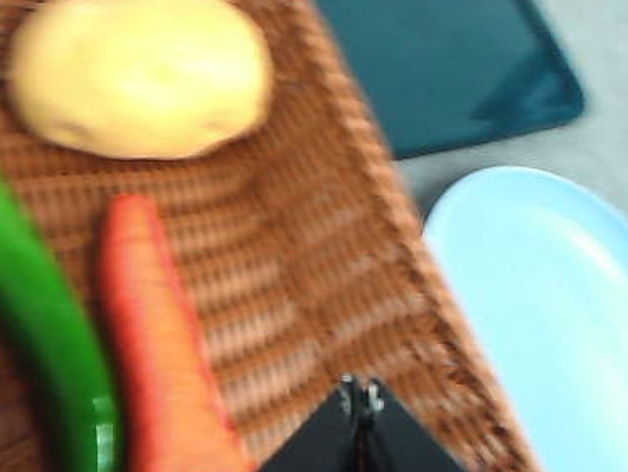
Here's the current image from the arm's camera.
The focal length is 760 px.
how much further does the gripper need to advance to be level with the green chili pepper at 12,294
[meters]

0.110 m.

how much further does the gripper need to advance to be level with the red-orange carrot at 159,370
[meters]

0.114 m.

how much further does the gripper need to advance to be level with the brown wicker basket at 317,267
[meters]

0.192 m.

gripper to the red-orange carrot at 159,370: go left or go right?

Left.

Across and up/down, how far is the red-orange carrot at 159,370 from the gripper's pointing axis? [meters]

0.066 m to the left / 0.052 m down.

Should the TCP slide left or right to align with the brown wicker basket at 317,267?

Left.

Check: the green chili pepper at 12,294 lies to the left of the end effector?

Yes.

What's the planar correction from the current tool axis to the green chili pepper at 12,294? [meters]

0.108 m to the left / 0.024 m down.

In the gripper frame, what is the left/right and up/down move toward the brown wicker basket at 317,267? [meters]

0.019 m to the left / 0.047 m down.

